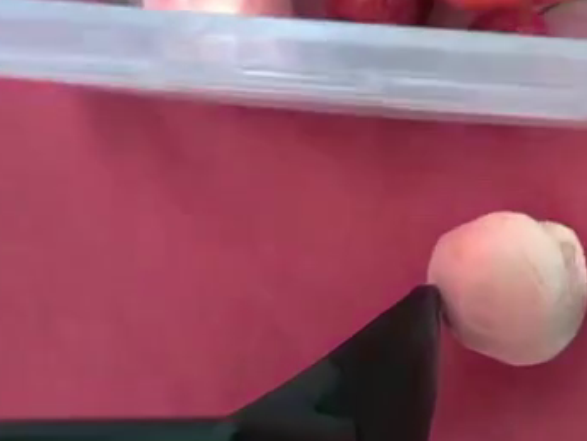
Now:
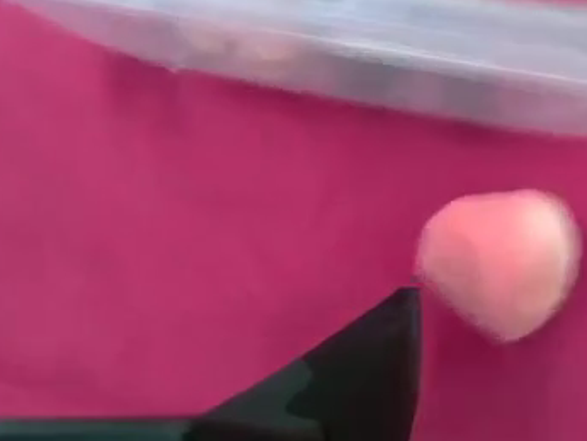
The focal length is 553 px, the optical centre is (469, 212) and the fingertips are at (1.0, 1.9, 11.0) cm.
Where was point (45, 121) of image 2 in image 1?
[26, 174]
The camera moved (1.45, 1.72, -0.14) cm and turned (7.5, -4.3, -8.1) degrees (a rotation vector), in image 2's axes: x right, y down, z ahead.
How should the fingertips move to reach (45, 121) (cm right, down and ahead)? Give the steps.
Match in image 1: (26, 174)
Lens distortion: small
Corrected for the turn = (26, 174) rotated by (-7.5, 4.3, 8.1) degrees = (97, 191)
Disparity in y = 191 - 121 = 70 px
Pixels from centre = 191 - 212 = -21 px
Depth = (focal length × move down - pixels from centre × move ahead) / disparity = (553 × 1.72 - (-21) × (-0.14)) / 70 = (951.16 - 2.94) / 70 = 948.22 / 70 = 13.5 cm
Right of the camera ≈ -10.5 cm
Down from the camera ≈ -2.2 cm
Offset = (right, down, depth) - fingertips = (-10.5, -2.2, 13.5) - (1.0, 1.9, 11.0) = (-11.5, -4.1, 2.5) cm
If I closed now, would that point be between the fingertips? no
